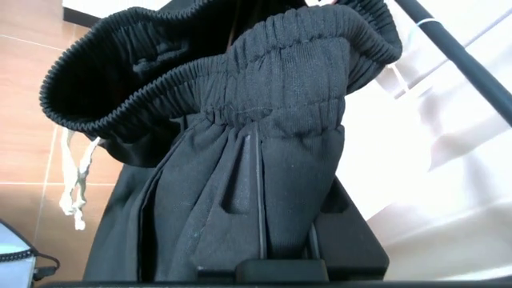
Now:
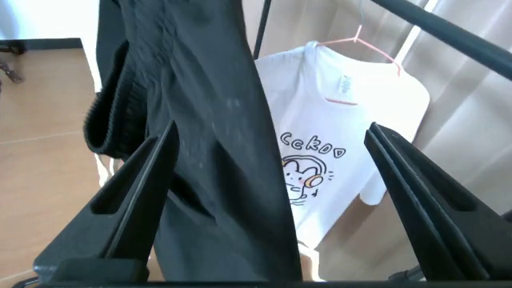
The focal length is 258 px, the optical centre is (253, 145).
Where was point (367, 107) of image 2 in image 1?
[370, 140]
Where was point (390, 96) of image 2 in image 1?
[394, 138]
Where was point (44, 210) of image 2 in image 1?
out of view
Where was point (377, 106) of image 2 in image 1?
[378, 142]
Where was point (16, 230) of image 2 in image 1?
out of view
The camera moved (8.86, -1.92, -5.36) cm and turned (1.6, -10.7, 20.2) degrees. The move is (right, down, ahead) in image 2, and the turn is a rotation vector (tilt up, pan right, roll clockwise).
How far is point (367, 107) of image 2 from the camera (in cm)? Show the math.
Same point in image 1: (370, 140)
Lens distortion: small
With the camera's turn undone = (370, 140) rotated by (-1.6, 10.7, -20.2) degrees = (424, 94)
Shift in x = 424 - 367 = 57 px
Pixels from centre = 424 - 253 = 171 px
Depth = (focal length * move right - pixels from centre * move ahead) / shift = (258 * 8.86 - 171 * (-5.36)) / 57 = (2285.88 - (-916.56)) / 57 = 3202.44 / 57 = 56.2 cm
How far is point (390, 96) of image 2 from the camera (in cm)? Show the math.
Same point in image 1: (394, 138)
Lens distortion: small
With the camera's turn undone = (394, 138) rotated by (-1.6, 10.7, -20.2) degrees = (451, 81)
Shift in x = 451 - 390 = 61 px
Pixels from centre = 451 - 253 = 198 px
Depth = (focal length * move right - pixels from centre * move ahead) / shift = (258 * 8.86 - 198 * (-5.36)) / 61 = (2285.88 - (-1061.28)) / 61 = 3347.16 / 61 = 54.9 cm
